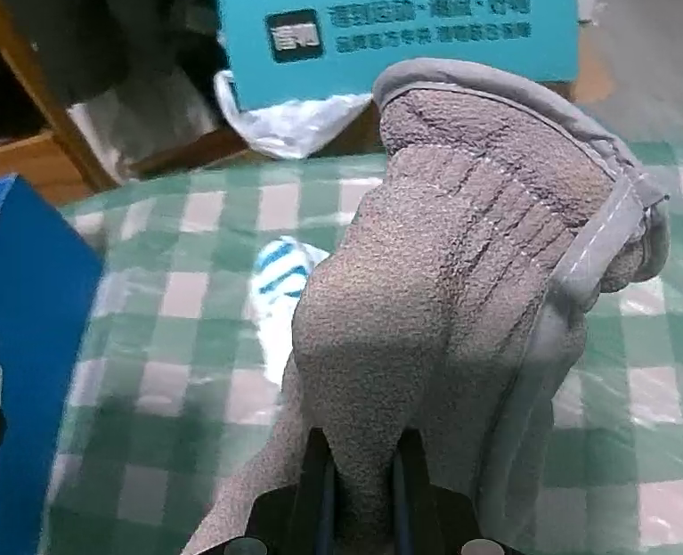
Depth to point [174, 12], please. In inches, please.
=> In camera coordinates, point [174, 12] has a depth of 22.7 in.
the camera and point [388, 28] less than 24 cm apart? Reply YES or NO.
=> NO
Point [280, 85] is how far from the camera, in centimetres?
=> Point [280, 85] has a depth from the camera of 53.2 cm.
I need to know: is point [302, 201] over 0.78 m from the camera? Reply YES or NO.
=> NO
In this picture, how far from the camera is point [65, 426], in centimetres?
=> The depth of point [65, 426] is 33.0 cm.
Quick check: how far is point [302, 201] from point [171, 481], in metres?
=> The distance of point [302, 201] from point [171, 481] is about 0.210 m.
